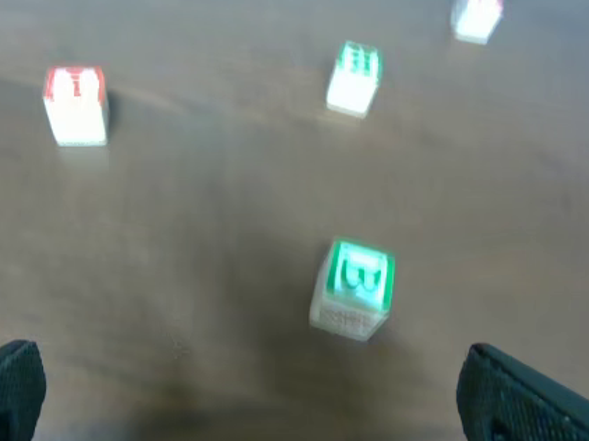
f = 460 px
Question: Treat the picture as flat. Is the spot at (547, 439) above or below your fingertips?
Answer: below

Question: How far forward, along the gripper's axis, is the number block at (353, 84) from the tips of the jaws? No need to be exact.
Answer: 24 cm

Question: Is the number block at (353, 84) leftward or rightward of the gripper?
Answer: right

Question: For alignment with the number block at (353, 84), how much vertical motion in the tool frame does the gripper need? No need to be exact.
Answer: up 1 cm

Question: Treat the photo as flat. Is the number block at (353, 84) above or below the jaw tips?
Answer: above

